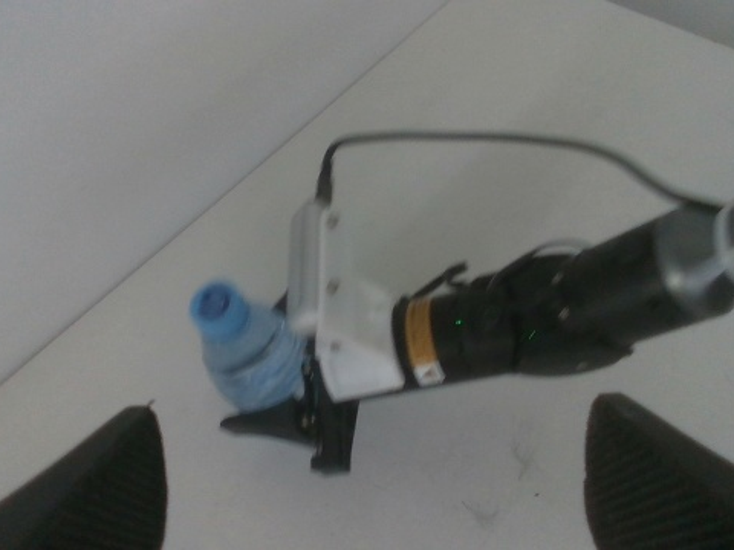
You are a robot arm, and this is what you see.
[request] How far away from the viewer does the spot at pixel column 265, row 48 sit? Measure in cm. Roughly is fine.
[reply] 62 centimeters, roughly.
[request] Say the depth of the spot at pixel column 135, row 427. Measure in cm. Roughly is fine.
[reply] That's 11 centimeters.
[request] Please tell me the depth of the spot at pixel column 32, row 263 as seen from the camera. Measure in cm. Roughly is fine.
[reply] 56 centimeters or so.
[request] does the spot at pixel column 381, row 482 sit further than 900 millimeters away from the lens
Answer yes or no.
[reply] no
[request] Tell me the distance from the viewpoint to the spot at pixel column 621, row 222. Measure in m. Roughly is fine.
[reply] Estimated at 0.59 meters.
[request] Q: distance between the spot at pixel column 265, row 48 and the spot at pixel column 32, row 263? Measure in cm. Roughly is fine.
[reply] roughly 27 centimeters
